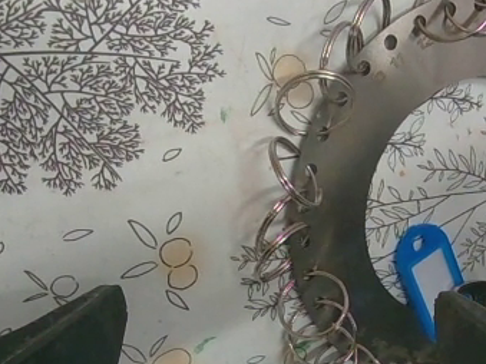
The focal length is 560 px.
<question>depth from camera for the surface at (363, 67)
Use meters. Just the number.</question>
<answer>0.171</answer>
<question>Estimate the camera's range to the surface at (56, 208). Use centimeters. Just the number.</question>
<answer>14.9</answer>
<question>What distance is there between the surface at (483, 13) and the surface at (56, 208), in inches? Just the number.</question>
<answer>5.7</answer>
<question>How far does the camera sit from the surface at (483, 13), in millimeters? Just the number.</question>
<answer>183</answer>
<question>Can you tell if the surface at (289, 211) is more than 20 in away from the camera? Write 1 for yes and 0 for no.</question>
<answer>0</answer>
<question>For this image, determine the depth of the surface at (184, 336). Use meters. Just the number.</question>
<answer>0.170</answer>
